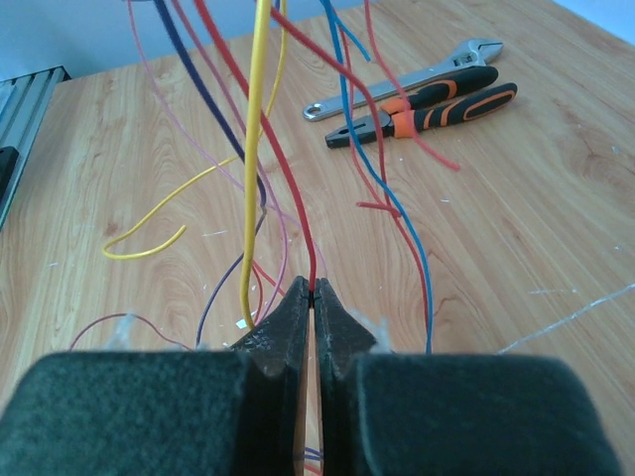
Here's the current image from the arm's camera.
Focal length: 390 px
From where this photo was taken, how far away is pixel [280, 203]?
I'd say 351 millimetres.
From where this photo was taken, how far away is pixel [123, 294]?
I'd say 312 millimetres.
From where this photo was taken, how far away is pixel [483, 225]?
I'd say 305 millimetres.
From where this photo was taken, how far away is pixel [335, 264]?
I'd say 302 millimetres.
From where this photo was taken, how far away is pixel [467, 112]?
I'd say 373 millimetres.
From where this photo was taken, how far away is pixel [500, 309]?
I'd say 260 millimetres.
